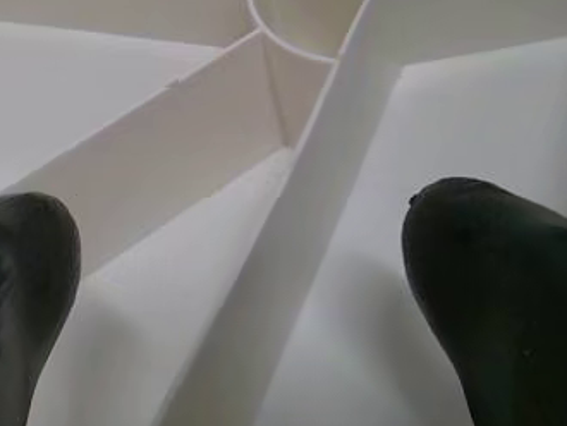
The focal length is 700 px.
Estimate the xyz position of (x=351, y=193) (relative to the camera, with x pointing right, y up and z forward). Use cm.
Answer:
(1.3, 0.4, 14.2)

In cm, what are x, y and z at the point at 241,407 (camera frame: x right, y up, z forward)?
(-0.7, -3.2, 11.8)

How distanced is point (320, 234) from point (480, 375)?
51 mm

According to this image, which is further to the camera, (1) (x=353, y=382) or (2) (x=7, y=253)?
(1) (x=353, y=382)

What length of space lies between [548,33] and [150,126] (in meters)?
0.086

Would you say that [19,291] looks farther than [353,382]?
No

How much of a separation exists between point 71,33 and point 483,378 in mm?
159

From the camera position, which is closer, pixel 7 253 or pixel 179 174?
pixel 7 253

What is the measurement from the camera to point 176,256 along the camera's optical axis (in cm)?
14.7

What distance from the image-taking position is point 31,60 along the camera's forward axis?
0.198 metres

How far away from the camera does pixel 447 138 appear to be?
14.6 cm

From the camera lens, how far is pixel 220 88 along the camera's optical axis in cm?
14.8

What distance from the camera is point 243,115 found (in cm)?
15.0

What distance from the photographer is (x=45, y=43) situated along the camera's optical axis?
20.0 centimetres

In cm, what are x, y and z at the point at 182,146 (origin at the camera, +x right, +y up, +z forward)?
(-2.1, 1.4, 14.7)

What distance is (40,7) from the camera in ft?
0.653

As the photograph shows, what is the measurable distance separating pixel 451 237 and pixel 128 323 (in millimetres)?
73

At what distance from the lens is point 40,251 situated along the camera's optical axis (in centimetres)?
8.3

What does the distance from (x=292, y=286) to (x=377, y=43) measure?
0.179 feet

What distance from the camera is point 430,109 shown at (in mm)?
151

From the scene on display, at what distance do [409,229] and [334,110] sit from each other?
3.6 centimetres
